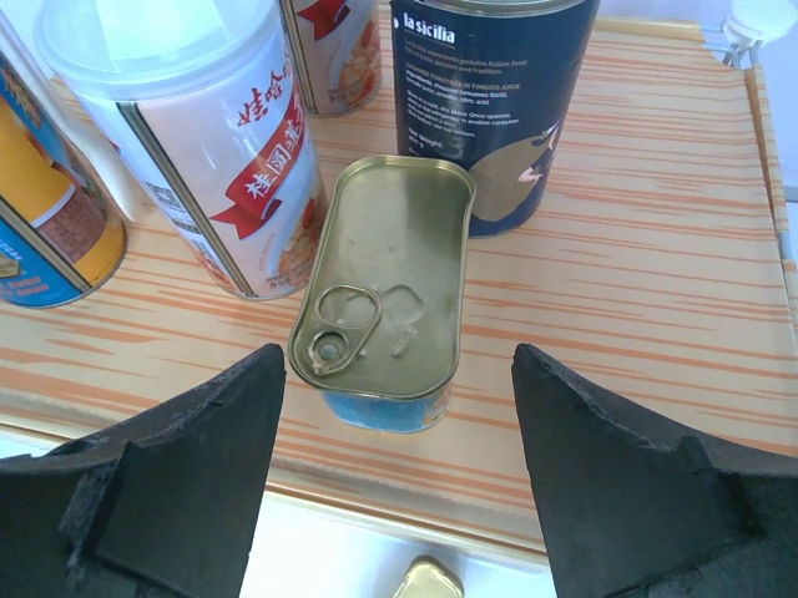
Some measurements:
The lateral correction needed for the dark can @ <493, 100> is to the right.
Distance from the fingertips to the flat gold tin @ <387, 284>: 2.9 centimetres.
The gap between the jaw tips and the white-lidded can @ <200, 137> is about 8.5 centimetres.
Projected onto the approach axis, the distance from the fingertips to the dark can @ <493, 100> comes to 7.7 centimetres.
